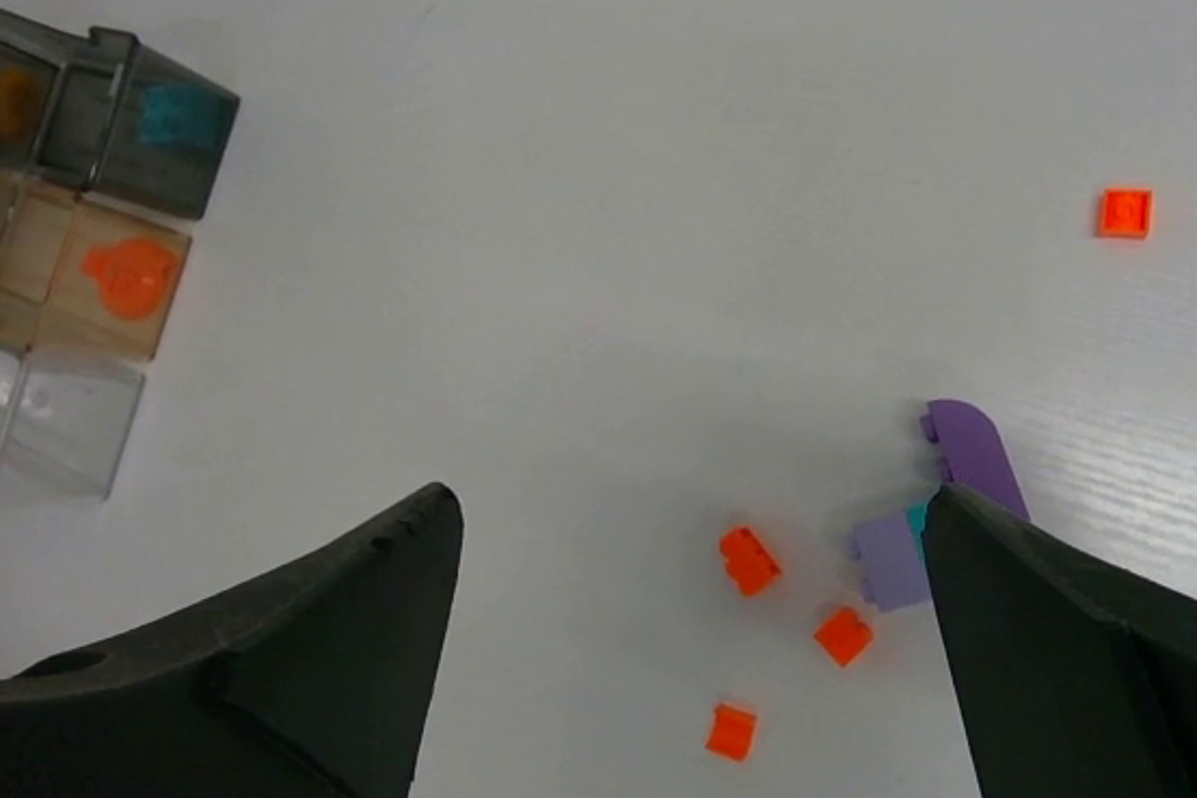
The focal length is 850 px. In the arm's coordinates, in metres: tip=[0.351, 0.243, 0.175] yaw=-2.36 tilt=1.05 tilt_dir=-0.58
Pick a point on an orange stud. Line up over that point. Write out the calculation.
Orange stud: at (848, 634)
Going straight down, the gripper lands at: (864, 509)
Offset right in the image: about -0.005 m
Offset up in the image: about -0.045 m
Image right, in the arm's axes = (cos(yaw), sin(yaw)) = (cos(-2.36), sin(-2.36)) = (-0.710, -0.704)
Image up, in the arm's axes = (-sin(yaw), cos(yaw)) = (0.704, -0.710)
Move = offset right * image right + offset up * image up = -0.005 * (-0.710, -0.704) + (-0.045) * (0.704, -0.710) = (-0.028, 0.035) m
New position = tip + move = (0.351, 0.243) + (-0.028, 0.035) = (0.323, 0.278) m
Length of the move = sqrt((-0.028)^2 + 0.035^2) = 0.045 m
Lined up already (within 0.02 m)? 0.045 >= 0.02, so no
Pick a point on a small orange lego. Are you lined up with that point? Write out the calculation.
Small orange lego: at (750, 565)
Going straight down, the gripper lands at: (864, 509)
Offset right in the image: about -0.042 m
Offset up in the image: about -0.021 m
Image right, in the arm's axes = (cos(yaw), sin(yaw)) = (cos(-2.36), sin(-2.36)) = (-0.710, -0.704)
Image up, in the arm's axes = (-sin(yaw), cos(yaw)) = (0.704, -0.710)
Move = offset right * image right + offset up * image up = -0.042 * (-0.710, -0.704) + (-0.021) * (0.704, -0.710) = (0.015, 0.044) m
New position = tip + move = (0.351, 0.243) + (0.015, 0.044) = (0.366, 0.287) m
Length of the move = sqrt(0.015^2 + 0.044^2) = 0.046 m
Lined up (within 0.02 m)? 0.046 >= 0.02, so no
